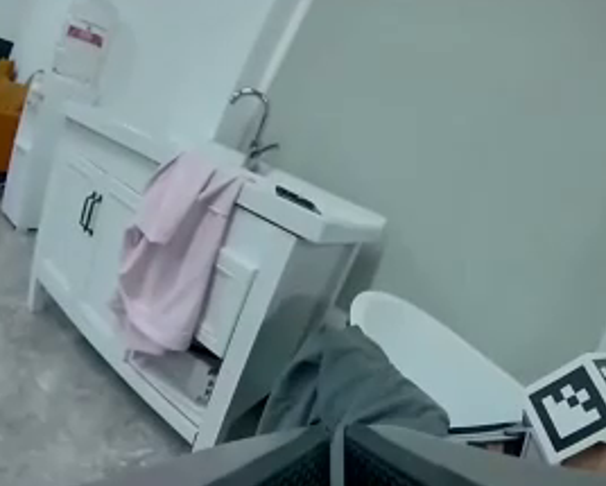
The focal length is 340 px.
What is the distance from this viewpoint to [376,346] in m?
0.45

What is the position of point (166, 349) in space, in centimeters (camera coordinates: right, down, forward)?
(-31.0, 23.5, 72.8)

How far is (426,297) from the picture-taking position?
1.12m

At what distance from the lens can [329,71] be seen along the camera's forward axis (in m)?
1.30

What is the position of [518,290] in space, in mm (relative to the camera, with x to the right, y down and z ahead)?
(698, 150, 976)

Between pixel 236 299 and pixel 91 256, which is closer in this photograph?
pixel 236 299

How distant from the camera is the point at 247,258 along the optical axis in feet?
2.23

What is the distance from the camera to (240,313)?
0.69 m

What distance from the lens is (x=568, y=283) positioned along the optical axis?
2.958 feet

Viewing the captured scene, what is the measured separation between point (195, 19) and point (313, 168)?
0.95 metres

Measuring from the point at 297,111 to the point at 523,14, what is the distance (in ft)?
3.08

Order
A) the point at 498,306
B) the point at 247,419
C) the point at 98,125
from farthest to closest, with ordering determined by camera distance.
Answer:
the point at 247,419
the point at 498,306
the point at 98,125

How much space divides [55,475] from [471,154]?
1526mm

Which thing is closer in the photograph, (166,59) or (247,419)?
(247,419)

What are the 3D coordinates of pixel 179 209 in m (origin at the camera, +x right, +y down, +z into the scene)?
(-0.245, -0.068, 0.668)

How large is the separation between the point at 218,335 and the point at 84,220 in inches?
23.20

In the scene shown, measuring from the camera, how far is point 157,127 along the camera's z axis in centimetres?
152.0

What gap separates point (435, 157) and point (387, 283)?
47.6cm

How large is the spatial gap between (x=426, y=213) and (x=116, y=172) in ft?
3.16

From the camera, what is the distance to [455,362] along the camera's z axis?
0.86 m

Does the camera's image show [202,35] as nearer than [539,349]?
No

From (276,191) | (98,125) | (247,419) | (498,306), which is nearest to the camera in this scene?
(276,191)

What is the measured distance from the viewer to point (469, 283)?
41.39 inches
